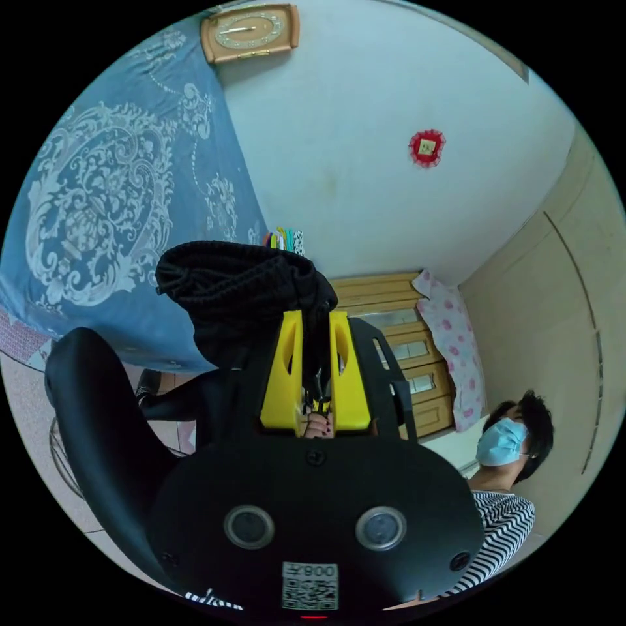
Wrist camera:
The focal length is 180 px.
Question: Need to know how much deeper the spot at pixel (424, 278) is than the spot at pixel (360, 234). Report lengths in feet. Answer in JSON.
Answer: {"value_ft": 2.1}

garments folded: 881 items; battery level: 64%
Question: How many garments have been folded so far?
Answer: So far, 881 items have been folded.

Question: Where along the depth axis is the spot at pixel (456, 419), counting from the camera, in feet? Answer in JSON.
Answer: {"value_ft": 5.9}

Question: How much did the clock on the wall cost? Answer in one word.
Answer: Unknown

Question: Could you estimate how far the spot at pixel (420, 208) is from the camera, in feet? Answer in JSON.
Answer: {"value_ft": 5.1}

Question: How far is the spot at pixel (463, 358) from the wooden dresser at (398, 339), in feet? Answer in JSON.
Answer: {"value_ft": 3.7}

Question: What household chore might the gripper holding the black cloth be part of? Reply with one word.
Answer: Laundry

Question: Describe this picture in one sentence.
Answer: A gripper with yellow fingers holds a dark piece of fabric in a bedroom with a blue patterned bedspread, wooden drawers, a clock on the wall and a person in a face mask.

